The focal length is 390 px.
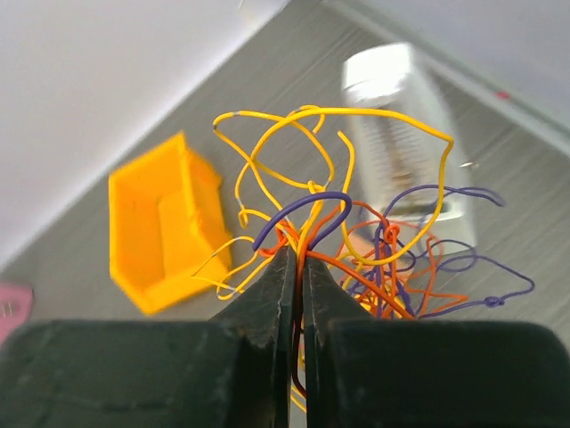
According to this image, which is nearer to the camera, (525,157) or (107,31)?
(525,157)

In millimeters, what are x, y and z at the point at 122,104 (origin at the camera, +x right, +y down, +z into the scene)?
(-254, -171, 617)

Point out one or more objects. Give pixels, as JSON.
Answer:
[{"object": "cables", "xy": [354, 224]}]

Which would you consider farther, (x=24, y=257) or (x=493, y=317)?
(x=24, y=257)

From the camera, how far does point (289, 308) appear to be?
9.0 centimetres

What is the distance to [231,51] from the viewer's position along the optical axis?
0.602 meters

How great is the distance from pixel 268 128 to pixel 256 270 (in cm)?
18.9

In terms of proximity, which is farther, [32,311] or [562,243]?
[32,311]

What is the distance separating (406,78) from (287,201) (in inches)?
10.01

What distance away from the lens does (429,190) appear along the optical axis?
28.5cm

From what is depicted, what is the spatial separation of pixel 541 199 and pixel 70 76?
603mm

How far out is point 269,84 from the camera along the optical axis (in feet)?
1.740

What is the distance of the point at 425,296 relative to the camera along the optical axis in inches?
13.25

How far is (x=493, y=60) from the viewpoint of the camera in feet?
1.332

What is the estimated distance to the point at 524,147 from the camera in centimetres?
35.3

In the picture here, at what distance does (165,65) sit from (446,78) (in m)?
0.418

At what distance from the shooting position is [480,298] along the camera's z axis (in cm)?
32.3

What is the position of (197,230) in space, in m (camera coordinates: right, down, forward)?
(-0.087, 0.017, 0.392)
